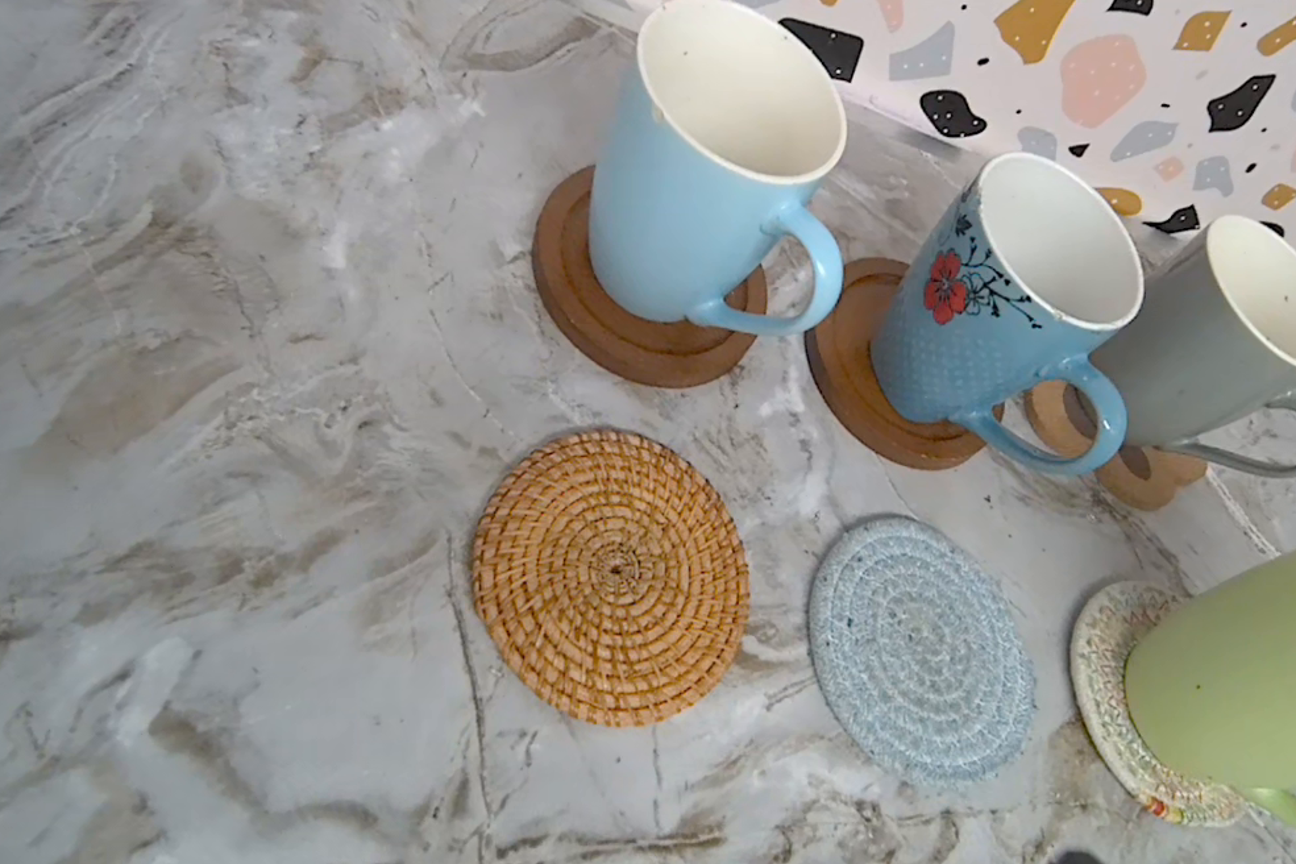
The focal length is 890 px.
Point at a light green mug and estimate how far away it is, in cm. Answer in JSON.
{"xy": [1280, 676], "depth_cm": 32.7}
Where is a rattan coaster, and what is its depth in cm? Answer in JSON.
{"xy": [611, 577], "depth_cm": 33.1}
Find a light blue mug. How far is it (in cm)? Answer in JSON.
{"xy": [694, 185], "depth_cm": 30.6}
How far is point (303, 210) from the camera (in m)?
0.35
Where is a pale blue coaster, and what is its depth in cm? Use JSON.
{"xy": [921, 649], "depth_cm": 36.9}
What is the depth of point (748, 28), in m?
0.34
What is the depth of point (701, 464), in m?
0.38
